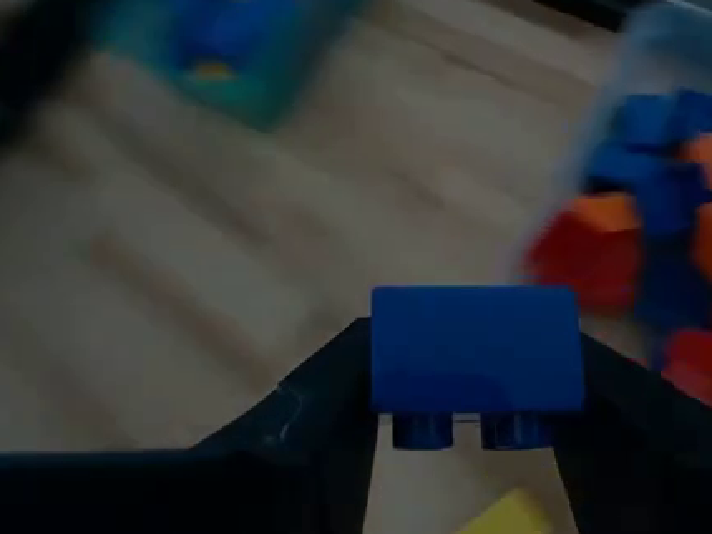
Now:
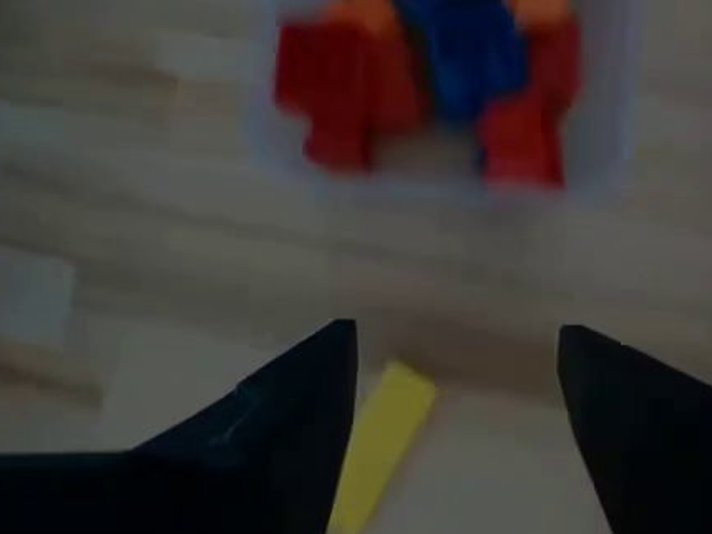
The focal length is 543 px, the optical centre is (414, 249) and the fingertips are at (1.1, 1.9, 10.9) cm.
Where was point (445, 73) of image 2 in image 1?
[655, 287]
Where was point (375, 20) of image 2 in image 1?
[612, 223]
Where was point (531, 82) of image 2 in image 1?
out of view
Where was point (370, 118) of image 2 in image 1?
[583, 293]
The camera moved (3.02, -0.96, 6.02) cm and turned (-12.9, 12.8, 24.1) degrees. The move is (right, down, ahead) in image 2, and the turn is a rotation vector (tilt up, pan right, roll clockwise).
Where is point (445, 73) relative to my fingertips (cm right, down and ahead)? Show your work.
Same point in image 1: (655, 287)
Lens distortion: small
With the camera's turn undone = (655, 287) rotated by (12.9, -12.8, -24.1) degrees = (498, 95)
Shift in x = 498 - 445 = 53 px
Pixels from centre = 498 - 414 = 84 px
Depth = (focal length * move right - pixels from centre * move ahead) / shift = (543 * 3.02 - 84 * 6.02) / 53 = (1639.86 - 505.68) / 53 = 1134.18 / 53 = 21.4 cm
Right of the camera = (x - centre x) * depth / focal length = (445 - 414) * 21.4 / 543 = 1.2 cm
Down from the camera = (y - centre y) * depth / focal length = (73 - 249) * 21.4 / 543 = -6.9 cm
Offset = (right, down, depth) - fingertips = (1.2, -6.9, 21.4) - (1.1, 1.9, 10.9) = (0.1, -8.8, 10.5) cm
Is that point where the fingertips would close? no
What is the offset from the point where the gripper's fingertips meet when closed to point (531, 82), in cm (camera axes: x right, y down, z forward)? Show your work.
Same point in image 1: out of view, so can't triangulate
Estimated depth ≈ 20.9 cm
Right of the camera = (x - centre x) * depth / focal length = (531 - 414) * 20.9 / 543 = 4.5 cm
Down from the camera = (y - centre y) * depth / focal length = (82 - 249) * 20.9 / 543 = -6.4 cm
Offset = (right, down, depth) - fingertips = (4.5, -6.4, 20.9) - (1.1, 1.9, 10.9) = (3.4, -8.3, 10.0) cm
Is that point where the fingertips would close? no
